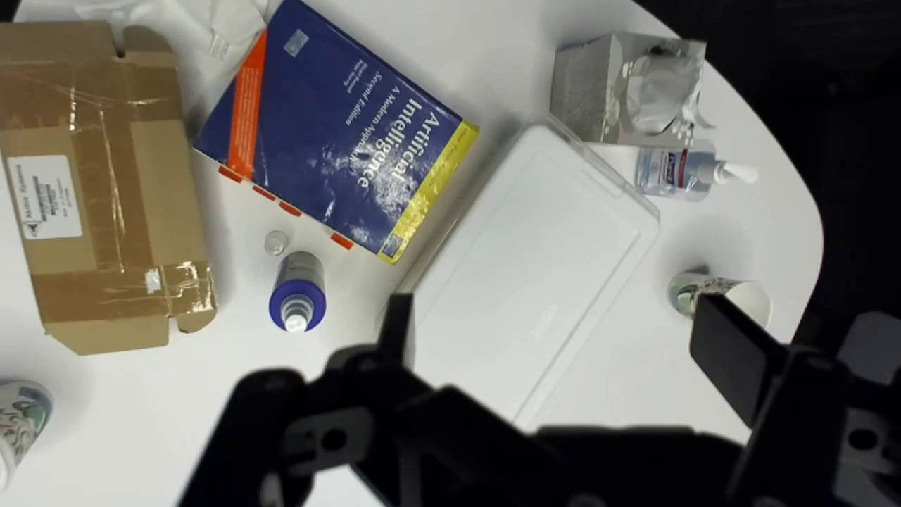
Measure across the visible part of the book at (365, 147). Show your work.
Real size ≈ 20.9 cm
Endpoints: (262, 81), (438, 194)
Apparent size = sqrt((438 - 262)^2 + (194 - 81)^2) = 209 px
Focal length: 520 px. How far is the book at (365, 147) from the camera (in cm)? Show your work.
Depth = focal length * real size / apparent size = 520 * 20.9 / 209 = 52.0 cm
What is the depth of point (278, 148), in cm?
52.0
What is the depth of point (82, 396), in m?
0.561
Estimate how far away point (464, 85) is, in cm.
58.9
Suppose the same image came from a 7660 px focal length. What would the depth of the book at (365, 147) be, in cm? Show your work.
Depth = focal length * real size / apparent size = 7660 * 20.9 / 209 = 766.0 cm
